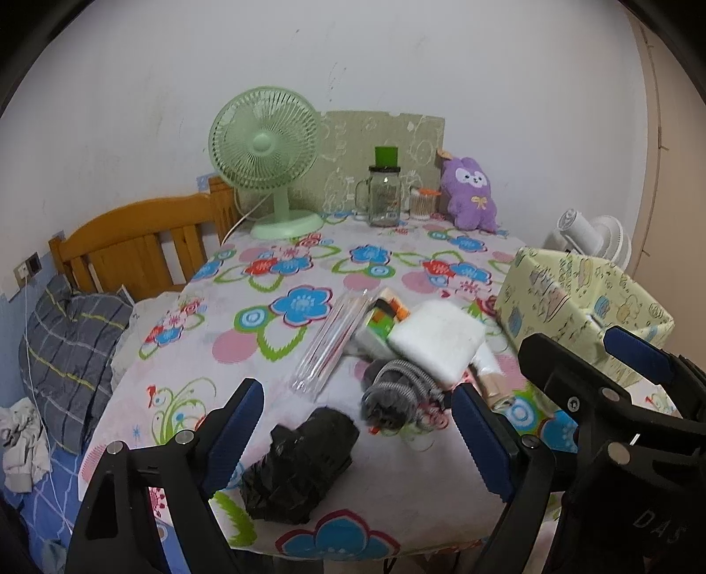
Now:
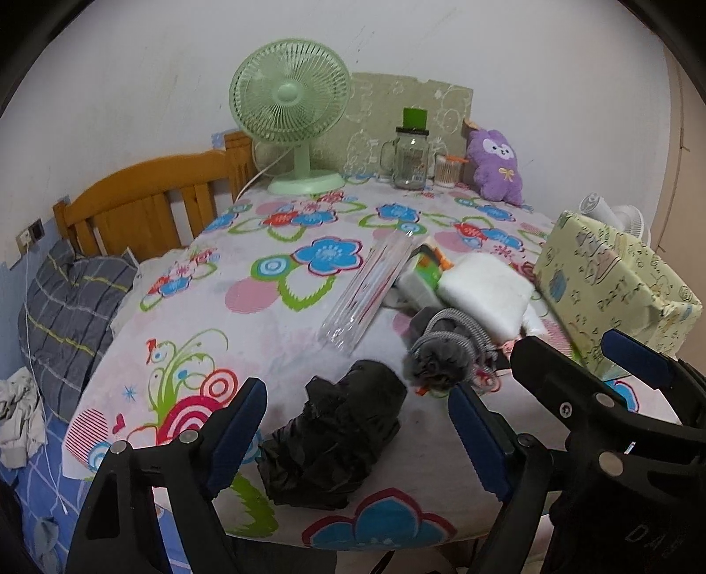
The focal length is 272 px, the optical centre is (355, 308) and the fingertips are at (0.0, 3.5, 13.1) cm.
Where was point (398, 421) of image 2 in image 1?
[350, 456]
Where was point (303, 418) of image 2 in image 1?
[270, 455]
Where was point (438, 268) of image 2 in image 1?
[393, 319]
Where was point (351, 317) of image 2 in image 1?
[311, 371]
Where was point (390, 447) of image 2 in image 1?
[342, 477]
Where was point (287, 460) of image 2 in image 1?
[260, 486]
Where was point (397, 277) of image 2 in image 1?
[353, 332]
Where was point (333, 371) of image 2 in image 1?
[300, 415]
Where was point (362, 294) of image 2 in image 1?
[321, 351]
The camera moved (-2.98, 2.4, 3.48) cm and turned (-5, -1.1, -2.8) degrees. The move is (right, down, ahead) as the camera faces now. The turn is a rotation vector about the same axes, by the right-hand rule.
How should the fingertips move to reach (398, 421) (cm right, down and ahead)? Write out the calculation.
In image 1: (350, 456)
Lens distortion: too large to triangulate
Depth ≈ 14.7 cm
Right of the camera ≈ 2.5 cm
Down from the camera ≈ 6.5 cm
Offset = (right, down, depth) − fingertips = (2.5, 6.5, 14.7) − (0.0, 3.5, 13.1) = (2.5, 3.0, 1.6) cm
Between the fingers? no
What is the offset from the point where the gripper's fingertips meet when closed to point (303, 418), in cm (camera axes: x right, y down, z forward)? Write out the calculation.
In image 1: (270, 455)
Lens distortion: too large to triangulate
Depth ≈ 12.0 cm
Right of the camera ≈ -2.5 cm
Down from the camera ≈ 5.2 cm
Offset = (right, down, depth) − fingertips = (-2.5, 5.2, 12.0) − (0.0, 3.5, 13.1) = (-2.5, 1.7, -1.1) cm
Between the fingers? maybe
